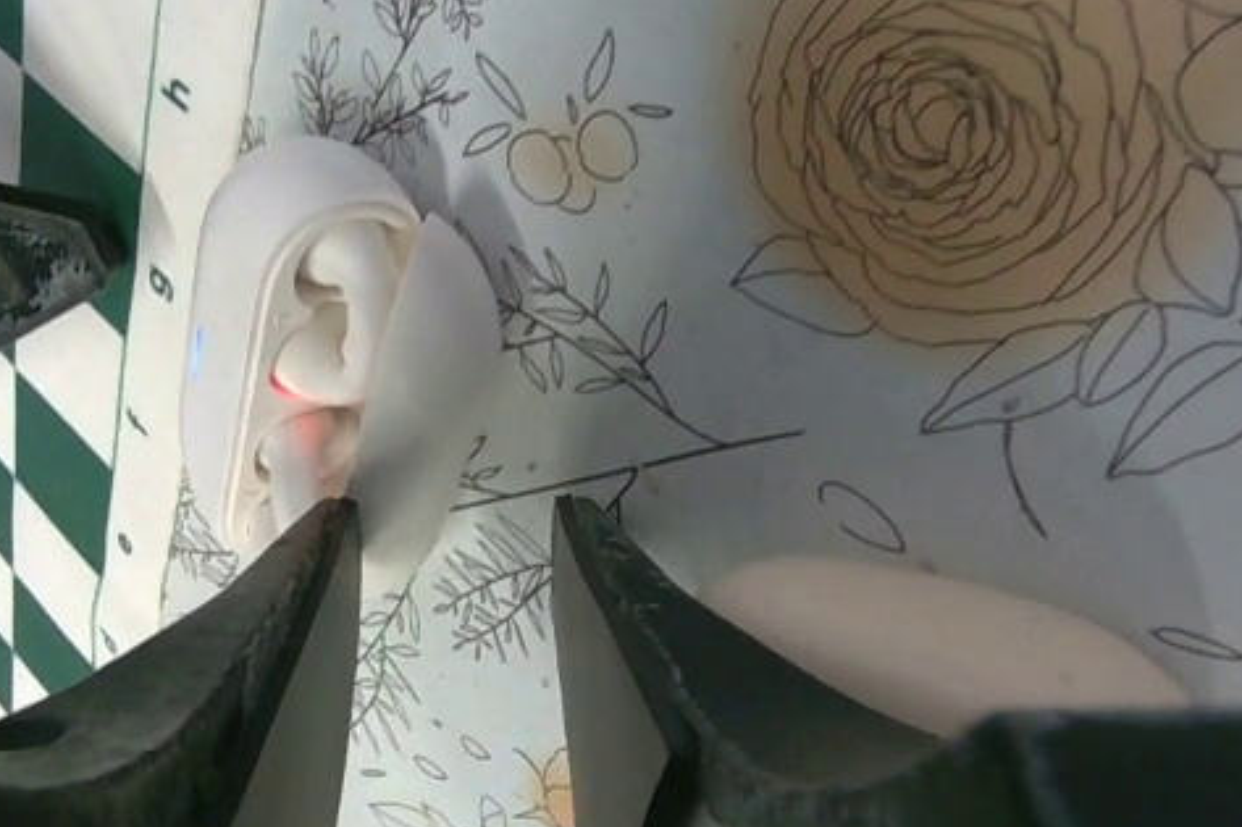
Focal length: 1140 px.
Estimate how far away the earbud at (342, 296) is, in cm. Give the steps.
Physical span ≈ 2.4 cm
Edge pixels: (315, 403), (361, 222)
Apparent span = sqrt((361 - 315)^2 + (403 - 222)^2) = 187 px
Distance from the camera = focal length * physical span / apparent span = 1140 * 2.4 / 187 = 14.6 cm
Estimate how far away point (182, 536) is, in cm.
23.2
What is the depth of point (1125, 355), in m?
0.100
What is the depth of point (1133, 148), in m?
0.094
